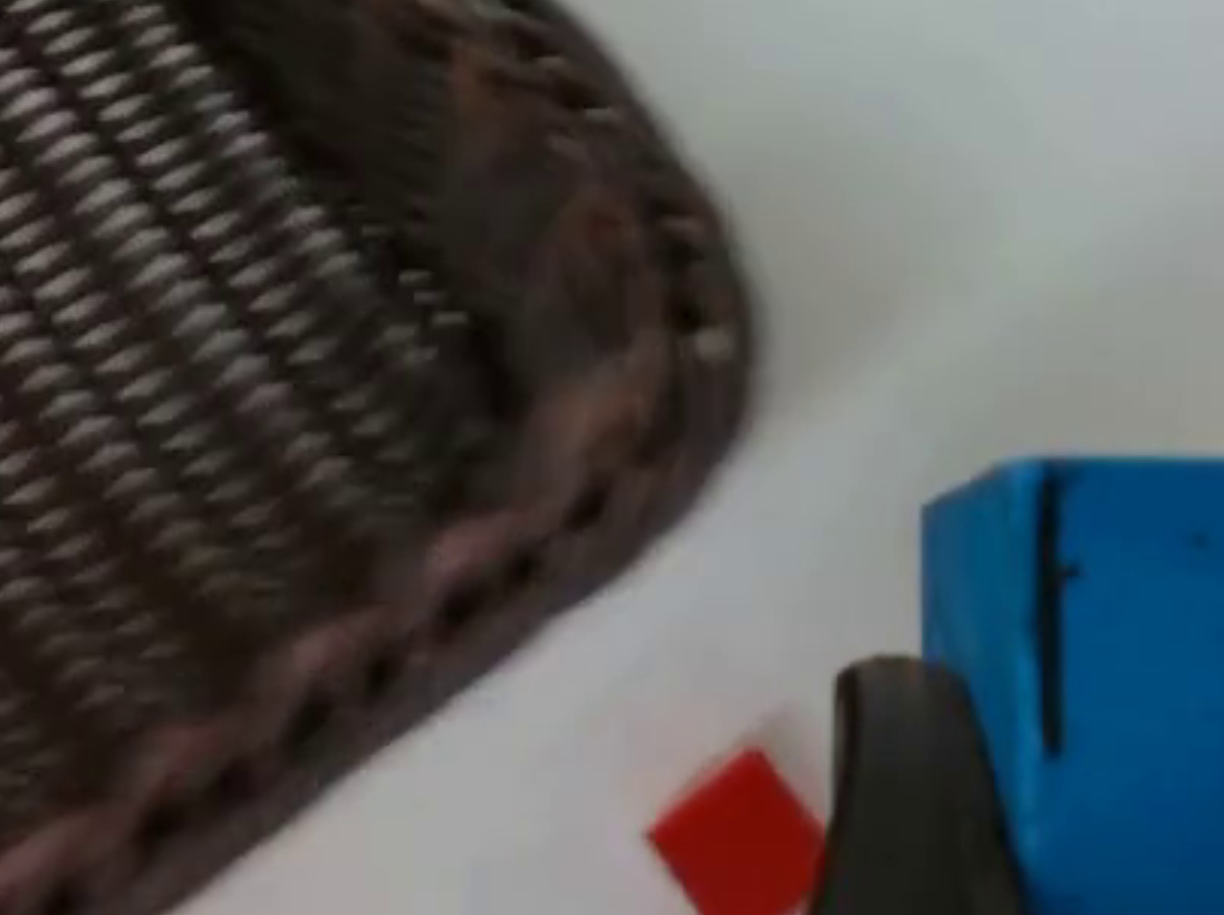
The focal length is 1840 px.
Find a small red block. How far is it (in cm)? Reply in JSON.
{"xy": [738, 841], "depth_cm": 36.0}
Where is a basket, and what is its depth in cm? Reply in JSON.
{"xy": [222, 312], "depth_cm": 42.9}
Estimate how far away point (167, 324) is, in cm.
42.8
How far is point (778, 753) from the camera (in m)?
0.39
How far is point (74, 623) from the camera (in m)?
0.40
